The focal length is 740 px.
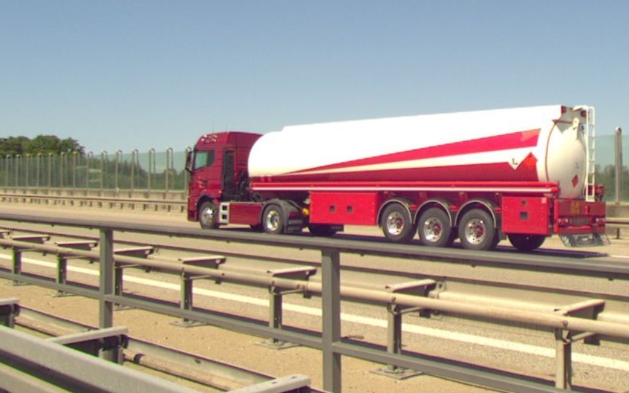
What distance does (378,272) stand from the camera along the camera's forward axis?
44.2 feet

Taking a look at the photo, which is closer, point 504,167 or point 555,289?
point 555,289

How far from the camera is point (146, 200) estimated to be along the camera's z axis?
45984mm

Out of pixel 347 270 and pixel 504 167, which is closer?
pixel 347 270

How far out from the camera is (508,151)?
667 inches

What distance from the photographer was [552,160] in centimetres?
1602

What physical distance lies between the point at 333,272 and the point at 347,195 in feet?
24.5

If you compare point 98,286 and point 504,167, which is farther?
point 504,167

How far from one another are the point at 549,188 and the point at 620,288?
504 centimetres

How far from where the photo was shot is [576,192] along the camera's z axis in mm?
15560

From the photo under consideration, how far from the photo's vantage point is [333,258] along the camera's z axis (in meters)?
16.7

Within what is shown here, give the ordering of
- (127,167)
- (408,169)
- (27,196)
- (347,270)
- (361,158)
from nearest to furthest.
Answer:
(347,270)
(408,169)
(361,158)
(127,167)
(27,196)

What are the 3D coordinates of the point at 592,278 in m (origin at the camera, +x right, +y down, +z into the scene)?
(4.98, 1.42, 12.85)

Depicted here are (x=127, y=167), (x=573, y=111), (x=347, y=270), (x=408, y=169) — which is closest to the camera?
(x=347, y=270)

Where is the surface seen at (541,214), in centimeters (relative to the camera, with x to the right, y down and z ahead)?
(521, 40, 1654)

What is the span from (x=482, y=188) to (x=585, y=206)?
279cm

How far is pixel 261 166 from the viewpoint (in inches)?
943

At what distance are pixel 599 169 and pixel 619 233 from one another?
1426 mm

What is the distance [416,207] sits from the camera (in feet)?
61.8

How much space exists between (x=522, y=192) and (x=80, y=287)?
33.2 ft

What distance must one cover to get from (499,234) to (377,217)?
12.6 feet

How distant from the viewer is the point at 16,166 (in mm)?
61018

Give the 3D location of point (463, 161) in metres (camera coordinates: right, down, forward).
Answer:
(3.68, -0.83, 17.85)
